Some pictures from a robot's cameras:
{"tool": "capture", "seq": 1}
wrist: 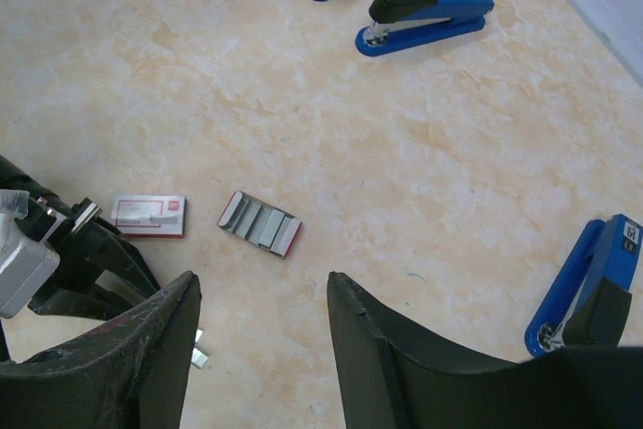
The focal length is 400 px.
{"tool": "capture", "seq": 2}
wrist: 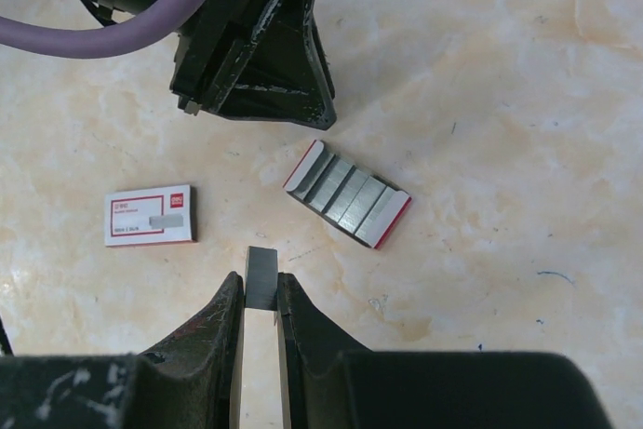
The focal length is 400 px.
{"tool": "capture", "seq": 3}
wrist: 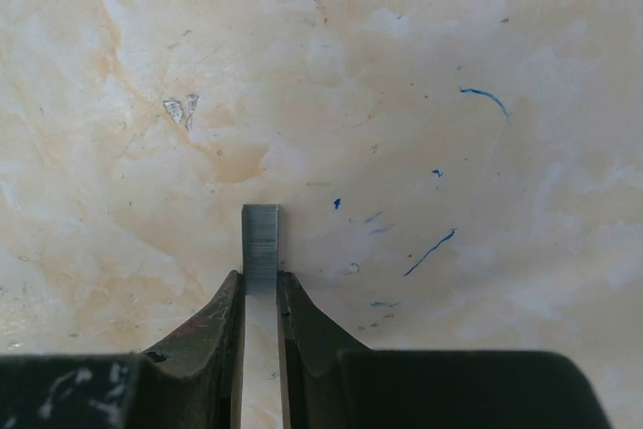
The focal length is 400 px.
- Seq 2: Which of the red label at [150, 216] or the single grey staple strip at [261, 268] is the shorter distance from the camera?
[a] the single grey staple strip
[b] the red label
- [a]
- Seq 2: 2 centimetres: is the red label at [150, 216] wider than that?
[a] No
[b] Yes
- [b]
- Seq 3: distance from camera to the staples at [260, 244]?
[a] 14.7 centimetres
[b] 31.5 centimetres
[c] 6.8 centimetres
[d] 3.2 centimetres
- [a]
